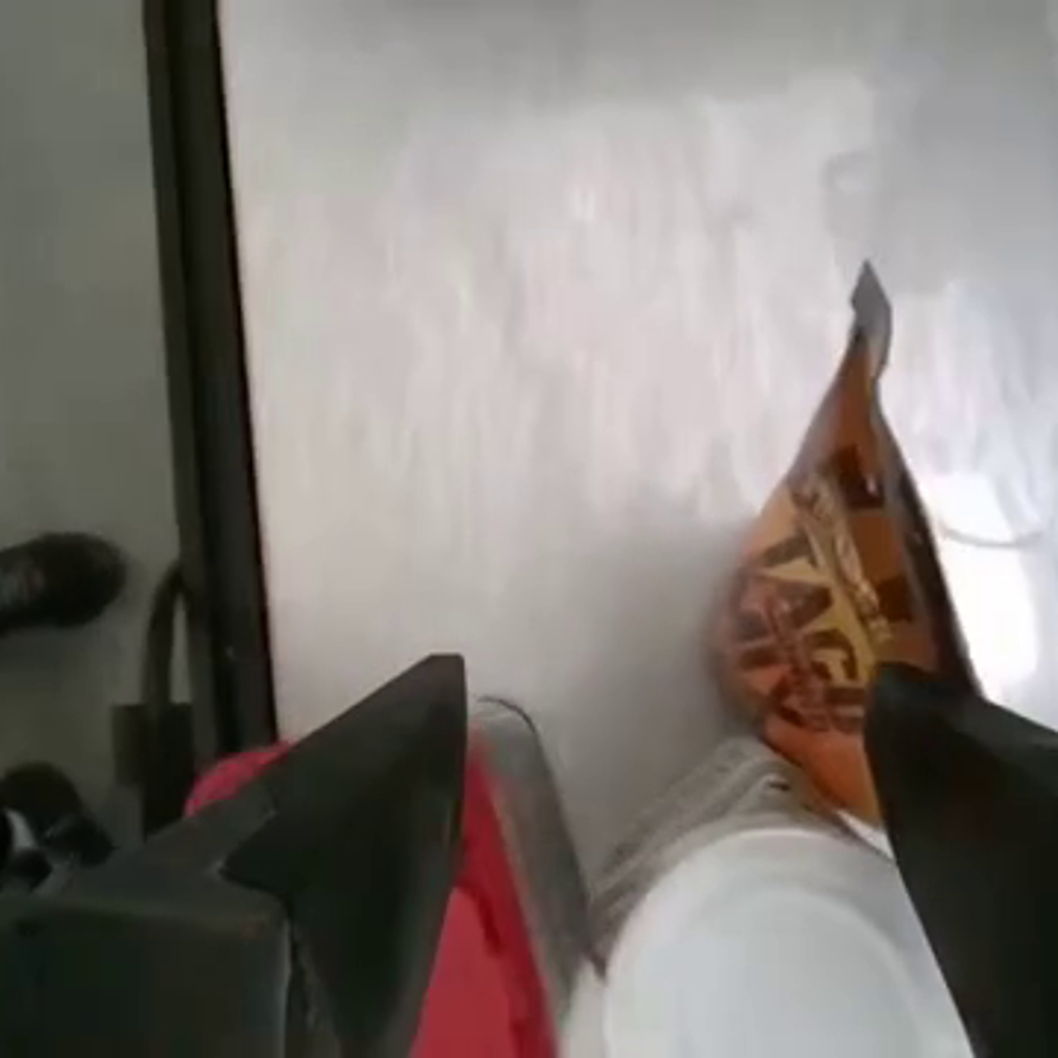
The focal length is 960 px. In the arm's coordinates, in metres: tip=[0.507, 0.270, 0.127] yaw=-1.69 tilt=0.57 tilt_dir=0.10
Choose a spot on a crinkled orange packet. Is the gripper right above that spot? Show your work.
Crinkled orange packet: at (836, 601)
Going straight down, the gripper lands at: (695, 710)
Offset right in the image ≈ 0.023 m
Offset up in the image ≈ 0.014 m
Image right, in the arm's axes = (cos(yaw), sin(yaw)) = (cos(-1.69), sin(-1.69)) = (-0.119, -0.993)
Image up, in the arm's axes = (-sin(yaw), cos(yaw)) = (0.993, -0.119)
Move = offset right · image right + offset up · image up = 0.023 · (-0.119, -0.993) + 0.014 · (0.993, -0.119) = (0.011, -0.025) m
Target = tip + move = (0.507, 0.270) + (0.011, -0.025) = (0.518, 0.245) m
Distance to move = √(0.011² + (-0.025)²) = 0.027 m
Lined up (within 0.02 m)? 0.027 ≥ 0.02, so no
